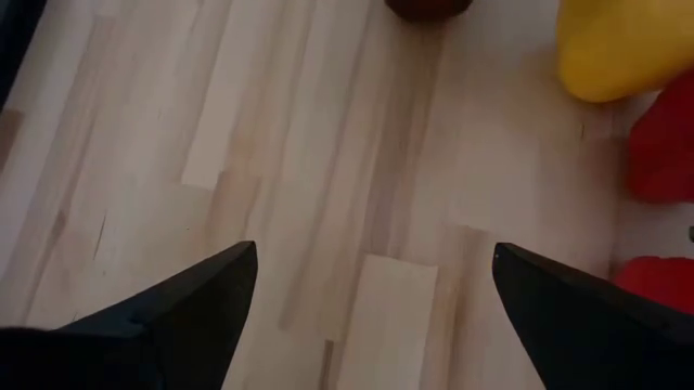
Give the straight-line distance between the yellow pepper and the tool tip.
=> 150mm
